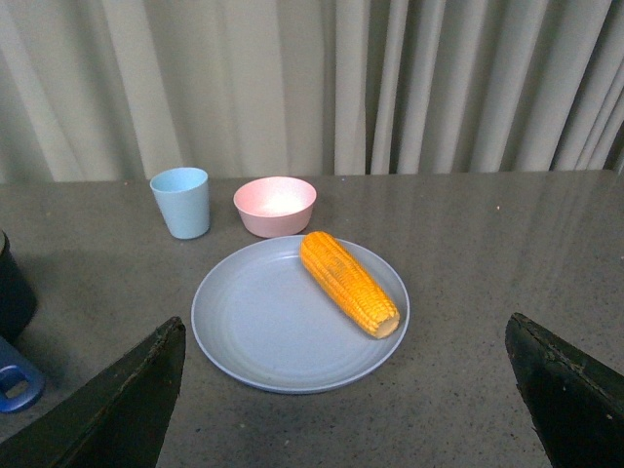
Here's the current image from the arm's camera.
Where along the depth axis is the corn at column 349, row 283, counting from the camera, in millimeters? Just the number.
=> 405
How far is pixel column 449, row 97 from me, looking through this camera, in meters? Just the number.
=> 0.664
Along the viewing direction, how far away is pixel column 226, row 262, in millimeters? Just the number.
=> 469
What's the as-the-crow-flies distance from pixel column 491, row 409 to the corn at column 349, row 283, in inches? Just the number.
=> 6.7
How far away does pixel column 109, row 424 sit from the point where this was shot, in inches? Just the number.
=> 2.7
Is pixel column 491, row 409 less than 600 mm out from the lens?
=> yep
